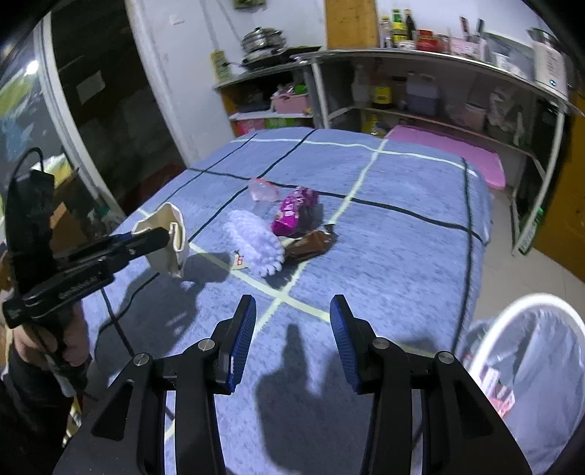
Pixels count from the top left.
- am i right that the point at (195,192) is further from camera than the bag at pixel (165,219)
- yes
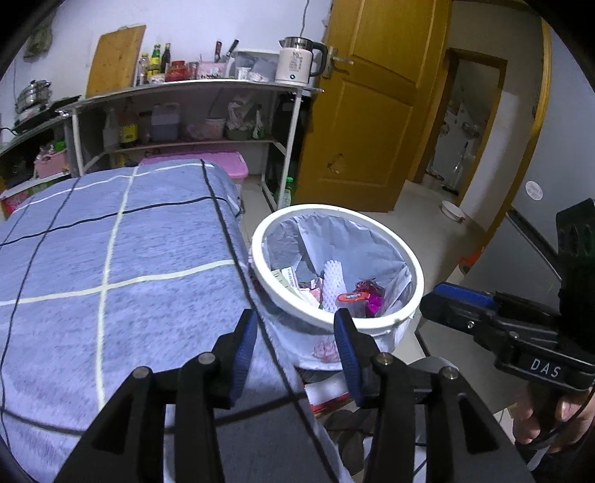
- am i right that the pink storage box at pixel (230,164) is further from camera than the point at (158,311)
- yes
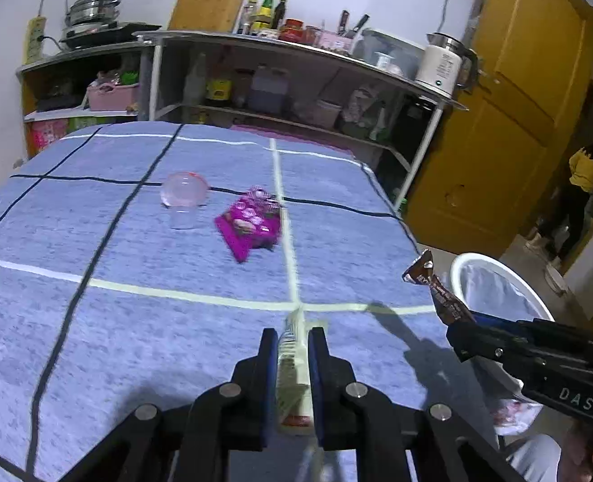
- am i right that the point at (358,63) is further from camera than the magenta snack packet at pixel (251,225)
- yes
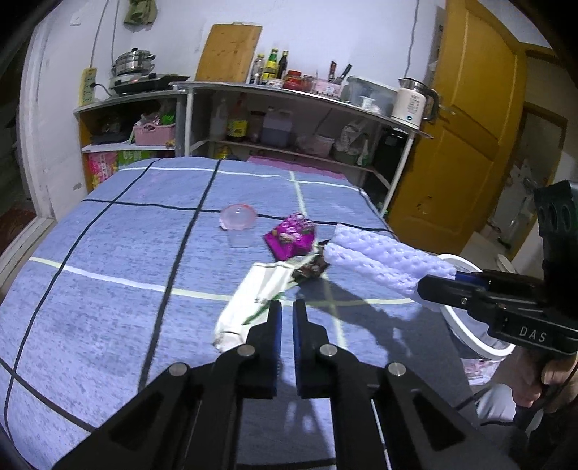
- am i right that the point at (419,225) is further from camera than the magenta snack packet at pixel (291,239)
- yes
